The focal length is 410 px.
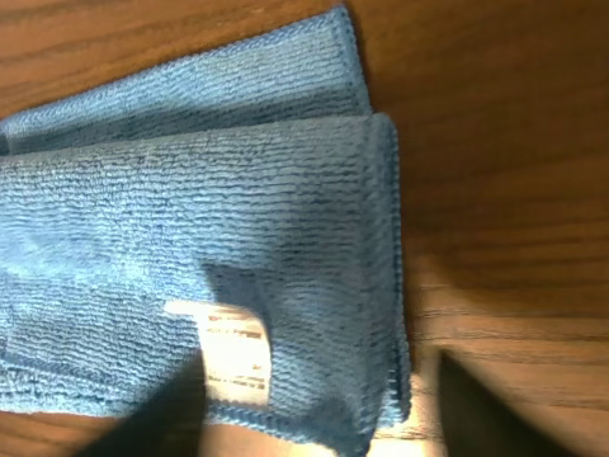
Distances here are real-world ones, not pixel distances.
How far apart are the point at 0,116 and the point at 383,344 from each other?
179mm

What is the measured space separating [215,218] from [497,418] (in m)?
0.073

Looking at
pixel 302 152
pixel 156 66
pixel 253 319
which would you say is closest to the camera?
pixel 302 152

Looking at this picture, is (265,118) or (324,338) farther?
(265,118)

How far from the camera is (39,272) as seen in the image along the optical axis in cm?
14.6

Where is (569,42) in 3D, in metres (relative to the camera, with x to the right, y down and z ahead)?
(0.065, -0.045, 0.097)

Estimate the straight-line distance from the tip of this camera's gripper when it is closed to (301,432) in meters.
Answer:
0.025

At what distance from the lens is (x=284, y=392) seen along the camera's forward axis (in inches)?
4.35

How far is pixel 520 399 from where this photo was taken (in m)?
0.111

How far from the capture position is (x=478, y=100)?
0.106 meters

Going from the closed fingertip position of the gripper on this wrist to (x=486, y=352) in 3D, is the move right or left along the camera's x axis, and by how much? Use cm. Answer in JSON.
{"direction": "right", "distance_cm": 4.8}

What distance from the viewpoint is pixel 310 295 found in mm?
97

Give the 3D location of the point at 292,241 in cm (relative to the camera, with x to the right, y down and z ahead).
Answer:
(-0.3, 0.3, 9.6)

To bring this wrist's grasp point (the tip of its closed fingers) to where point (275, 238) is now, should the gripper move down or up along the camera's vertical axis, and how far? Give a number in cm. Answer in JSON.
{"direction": "up", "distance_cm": 3.2}

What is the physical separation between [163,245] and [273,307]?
0.036 metres

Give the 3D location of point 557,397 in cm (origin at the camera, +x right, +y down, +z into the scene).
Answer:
(6.8, 4.5, 10.8)

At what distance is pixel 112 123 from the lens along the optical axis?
14.9cm

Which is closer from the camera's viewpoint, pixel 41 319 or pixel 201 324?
pixel 201 324

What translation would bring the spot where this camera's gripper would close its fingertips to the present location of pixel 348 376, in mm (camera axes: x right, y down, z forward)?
(8, 1, 2)

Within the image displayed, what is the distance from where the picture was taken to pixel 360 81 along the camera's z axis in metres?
0.115

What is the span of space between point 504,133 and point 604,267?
42mm

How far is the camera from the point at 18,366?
15.8 centimetres

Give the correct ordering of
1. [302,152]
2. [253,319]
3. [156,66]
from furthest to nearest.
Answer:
[156,66]
[253,319]
[302,152]

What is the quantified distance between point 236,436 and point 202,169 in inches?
3.85

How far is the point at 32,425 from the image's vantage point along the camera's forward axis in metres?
0.187

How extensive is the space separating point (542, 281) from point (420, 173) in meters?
0.043

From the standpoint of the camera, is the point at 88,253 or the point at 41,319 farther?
the point at 41,319
